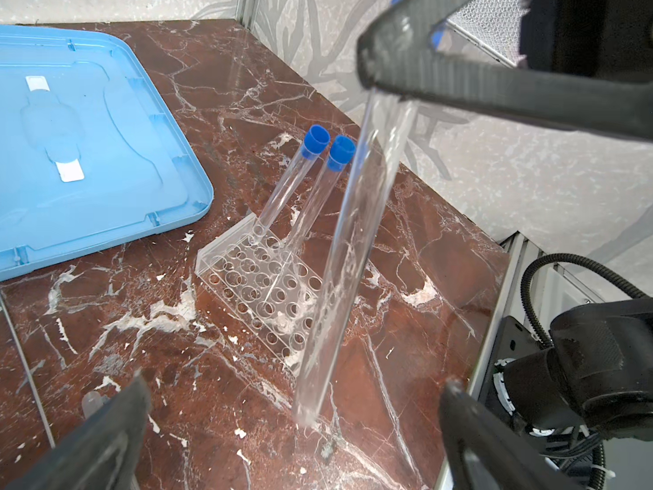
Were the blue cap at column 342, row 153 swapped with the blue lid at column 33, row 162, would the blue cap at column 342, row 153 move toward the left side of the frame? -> yes
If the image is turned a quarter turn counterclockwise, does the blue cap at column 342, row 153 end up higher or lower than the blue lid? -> higher
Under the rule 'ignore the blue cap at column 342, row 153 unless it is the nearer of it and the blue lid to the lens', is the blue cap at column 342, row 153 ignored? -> no
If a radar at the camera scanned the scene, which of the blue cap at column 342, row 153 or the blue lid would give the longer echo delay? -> the blue lid
